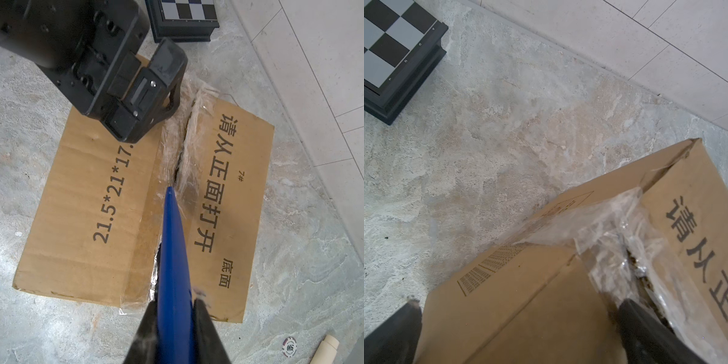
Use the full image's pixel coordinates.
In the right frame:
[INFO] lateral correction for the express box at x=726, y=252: right
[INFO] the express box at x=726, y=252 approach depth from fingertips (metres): 0.03
